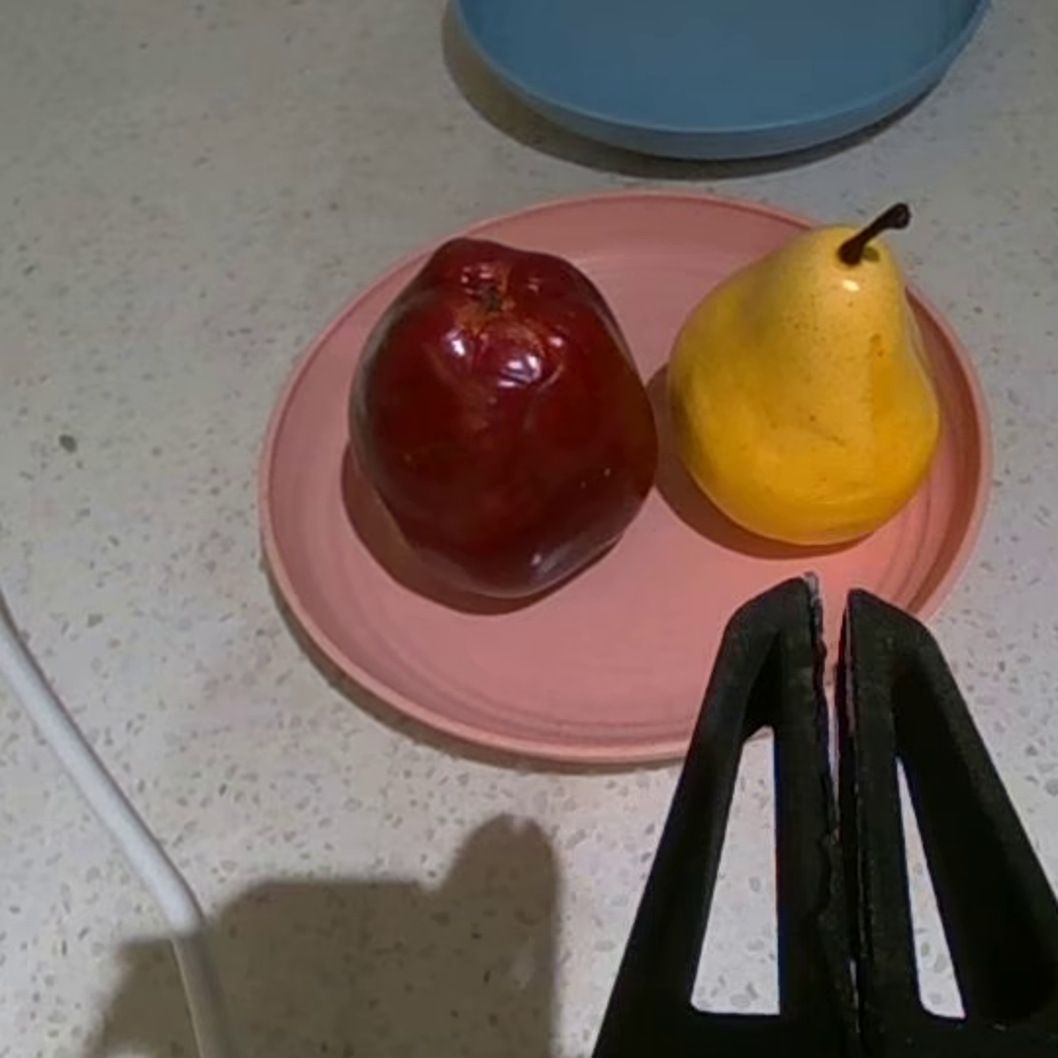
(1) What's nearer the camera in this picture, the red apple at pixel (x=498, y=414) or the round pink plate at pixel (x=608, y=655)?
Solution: red apple
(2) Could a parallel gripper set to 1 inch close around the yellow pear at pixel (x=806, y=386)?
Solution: no
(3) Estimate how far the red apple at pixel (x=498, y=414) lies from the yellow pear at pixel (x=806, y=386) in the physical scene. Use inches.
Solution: 3.1
